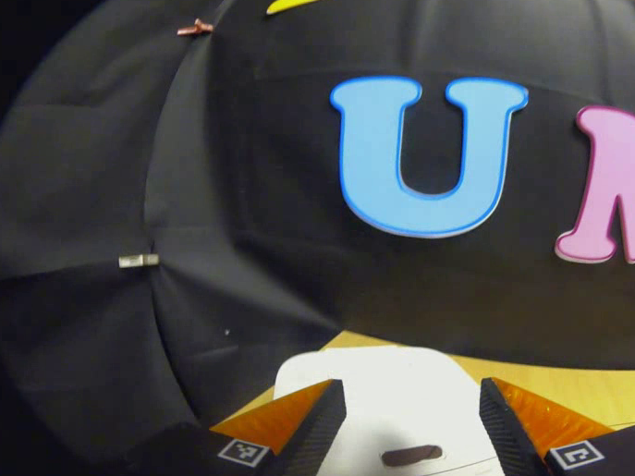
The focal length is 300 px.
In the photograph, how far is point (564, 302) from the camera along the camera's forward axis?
1.290ft

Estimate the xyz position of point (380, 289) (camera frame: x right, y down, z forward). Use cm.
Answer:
(12.4, 11.9, 58.0)

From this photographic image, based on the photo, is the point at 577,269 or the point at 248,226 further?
the point at 248,226

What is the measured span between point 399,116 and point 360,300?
421 millimetres

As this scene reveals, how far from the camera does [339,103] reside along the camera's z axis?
0.486 meters

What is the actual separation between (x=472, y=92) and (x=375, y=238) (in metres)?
0.336

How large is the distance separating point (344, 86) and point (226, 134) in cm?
30.9

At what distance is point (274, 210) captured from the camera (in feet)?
2.087

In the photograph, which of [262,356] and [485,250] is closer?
[485,250]

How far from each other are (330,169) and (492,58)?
0.362 meters

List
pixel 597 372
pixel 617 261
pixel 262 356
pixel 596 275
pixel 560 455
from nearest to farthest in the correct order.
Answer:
1. pixel 560 455
2. pixel 617 261
3. pixel 596 275
4. pixel 597 372
5. pixel 262 356

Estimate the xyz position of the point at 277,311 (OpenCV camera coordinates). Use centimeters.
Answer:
(-11.1, 21.1, 74.7)

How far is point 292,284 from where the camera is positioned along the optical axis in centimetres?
69.6

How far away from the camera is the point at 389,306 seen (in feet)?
1.923

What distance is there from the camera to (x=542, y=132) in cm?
33.1

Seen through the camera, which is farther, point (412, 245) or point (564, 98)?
point (412, 245)

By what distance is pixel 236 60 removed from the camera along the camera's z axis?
23.13 inches

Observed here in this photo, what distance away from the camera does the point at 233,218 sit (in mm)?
705

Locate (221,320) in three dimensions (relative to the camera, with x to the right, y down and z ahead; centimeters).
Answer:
(-27.3, 23.8, 75.1)

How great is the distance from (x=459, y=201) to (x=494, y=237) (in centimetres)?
9.3

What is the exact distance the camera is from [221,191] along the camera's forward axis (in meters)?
0.697

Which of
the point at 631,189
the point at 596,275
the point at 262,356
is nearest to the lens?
the point at 631,189

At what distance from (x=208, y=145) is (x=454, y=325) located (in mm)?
736
